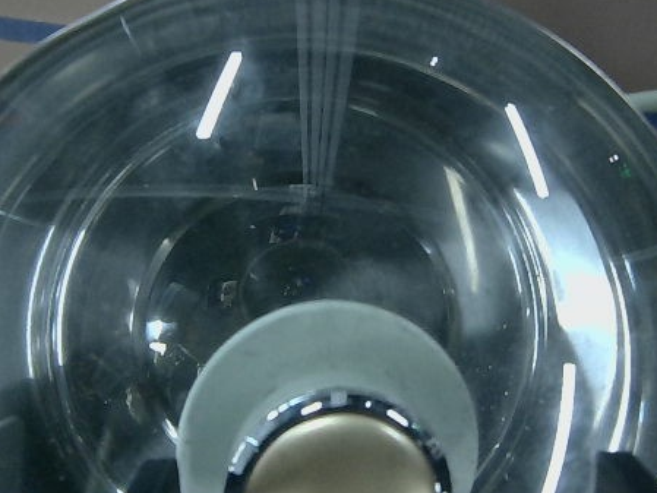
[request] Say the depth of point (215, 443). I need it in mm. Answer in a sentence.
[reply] That's 147 mm.
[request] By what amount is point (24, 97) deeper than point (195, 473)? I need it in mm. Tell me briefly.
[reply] Around 26 mm deeper.
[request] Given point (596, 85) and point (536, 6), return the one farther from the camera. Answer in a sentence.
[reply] Point (536, 6) is further.
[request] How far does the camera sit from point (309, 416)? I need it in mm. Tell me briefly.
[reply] Roughly 135 mm from the viewpoint.
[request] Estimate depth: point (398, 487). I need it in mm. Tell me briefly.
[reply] Depth: 135 mm.
